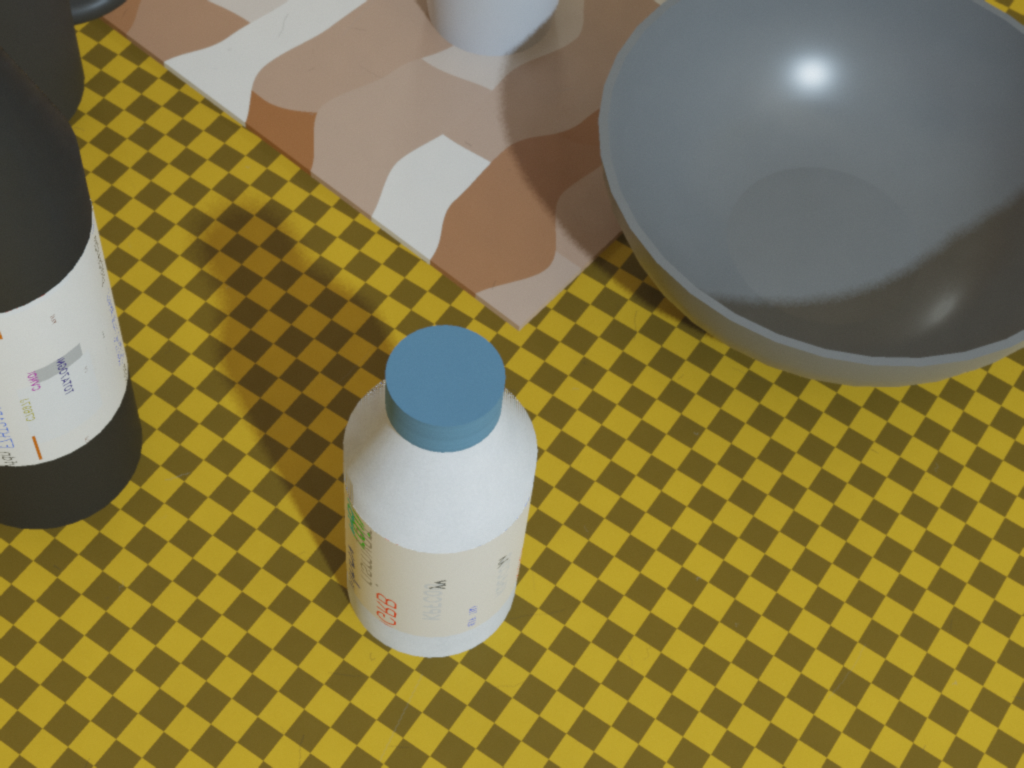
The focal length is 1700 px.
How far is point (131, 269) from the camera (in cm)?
57.7
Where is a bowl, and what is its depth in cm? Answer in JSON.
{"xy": [828, 180], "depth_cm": 61.0}
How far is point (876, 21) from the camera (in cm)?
60.7
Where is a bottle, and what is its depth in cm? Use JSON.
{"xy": [437, 494], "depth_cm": 43.5}
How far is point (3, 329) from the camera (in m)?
0.433
